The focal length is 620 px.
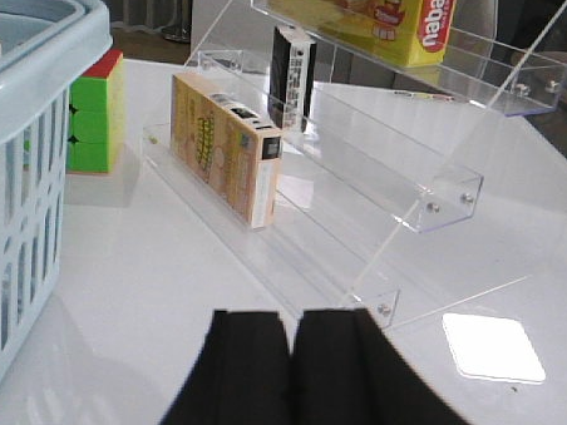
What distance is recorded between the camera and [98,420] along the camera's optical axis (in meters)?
0.325

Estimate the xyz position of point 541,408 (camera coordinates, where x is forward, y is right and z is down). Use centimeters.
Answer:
(36.9, 15.0, 11.4)

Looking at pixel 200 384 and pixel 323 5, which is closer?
pixel 200 384

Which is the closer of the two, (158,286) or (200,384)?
(200,384)

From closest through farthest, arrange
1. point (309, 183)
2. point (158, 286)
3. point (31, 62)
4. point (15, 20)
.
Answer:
1. point (31, 62)
2. point (15, 20)
3. point (158, 286)
4. point (309, 183)

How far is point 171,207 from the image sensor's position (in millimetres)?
522

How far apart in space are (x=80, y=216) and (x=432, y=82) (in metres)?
0.291

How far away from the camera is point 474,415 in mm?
358

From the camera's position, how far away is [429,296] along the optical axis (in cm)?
45.4

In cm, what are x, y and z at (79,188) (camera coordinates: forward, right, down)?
(53.1, -17.5, -2.1)

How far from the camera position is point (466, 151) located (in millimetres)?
381

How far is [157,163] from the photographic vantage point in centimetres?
58.9

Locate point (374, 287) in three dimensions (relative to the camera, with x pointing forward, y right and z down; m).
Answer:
(0.456, 0.067, 0.055)

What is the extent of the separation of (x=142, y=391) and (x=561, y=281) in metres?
0.336

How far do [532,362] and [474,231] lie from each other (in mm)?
166

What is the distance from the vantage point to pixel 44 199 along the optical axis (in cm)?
33.2

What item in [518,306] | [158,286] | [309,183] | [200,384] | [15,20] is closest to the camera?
[200,384]

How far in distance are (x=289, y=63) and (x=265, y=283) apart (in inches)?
6.67

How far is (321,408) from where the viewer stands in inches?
3.45

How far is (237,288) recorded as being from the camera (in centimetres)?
43.5

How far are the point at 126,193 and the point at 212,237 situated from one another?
9.9 cm

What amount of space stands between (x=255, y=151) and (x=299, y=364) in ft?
1.230
